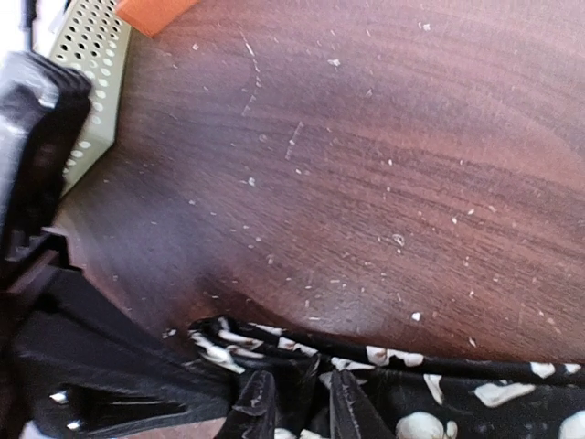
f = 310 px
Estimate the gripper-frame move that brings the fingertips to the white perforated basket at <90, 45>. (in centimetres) left by 19.0 cm, up by 14.8 cm, forward by 19.0 cm
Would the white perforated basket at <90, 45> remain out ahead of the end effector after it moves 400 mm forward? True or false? false
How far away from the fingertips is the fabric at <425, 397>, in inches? approx. 1.6 in
